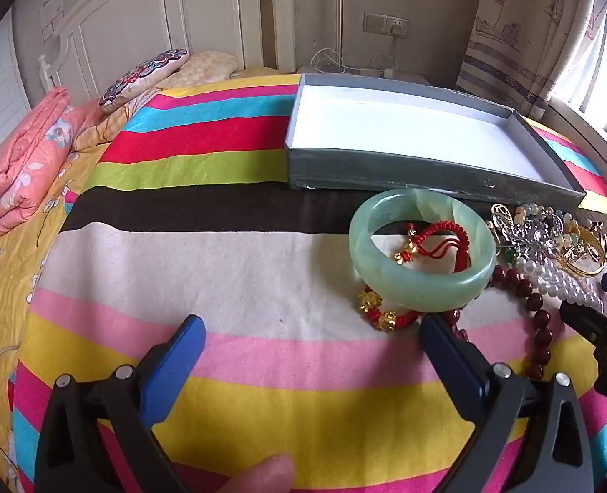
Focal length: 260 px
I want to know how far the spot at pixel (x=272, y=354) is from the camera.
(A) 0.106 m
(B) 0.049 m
A
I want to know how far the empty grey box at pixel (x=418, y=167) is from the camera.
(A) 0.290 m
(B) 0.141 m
B
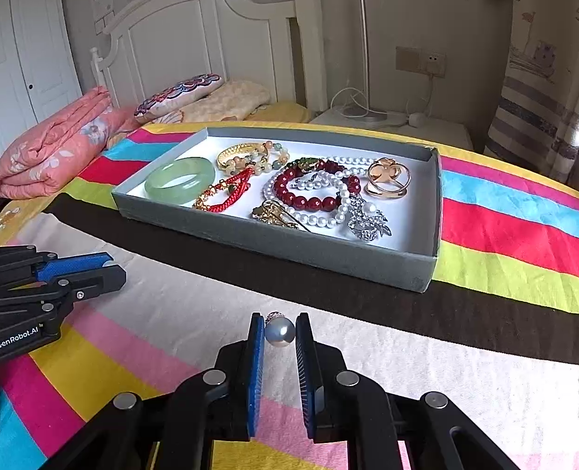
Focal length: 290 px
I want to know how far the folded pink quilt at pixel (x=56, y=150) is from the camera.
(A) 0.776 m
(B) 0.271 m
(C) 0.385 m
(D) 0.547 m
A
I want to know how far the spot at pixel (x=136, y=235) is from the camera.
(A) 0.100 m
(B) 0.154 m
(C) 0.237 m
C
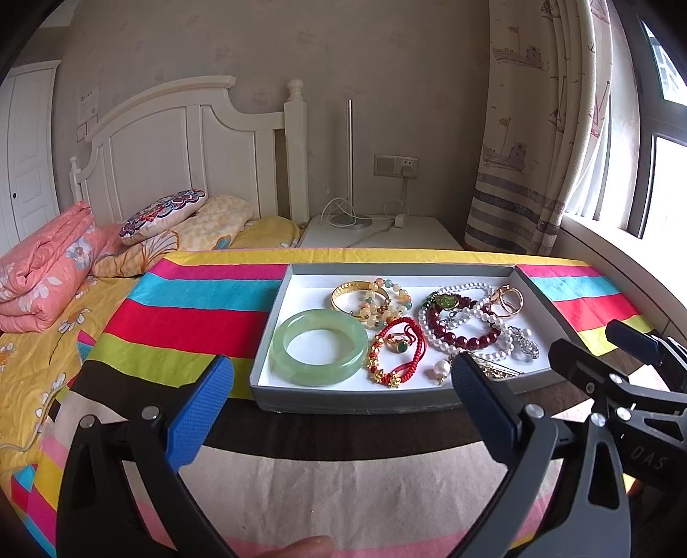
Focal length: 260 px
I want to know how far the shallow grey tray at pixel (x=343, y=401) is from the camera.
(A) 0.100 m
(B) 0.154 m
B
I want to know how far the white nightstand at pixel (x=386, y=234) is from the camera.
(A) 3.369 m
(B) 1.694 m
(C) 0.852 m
C
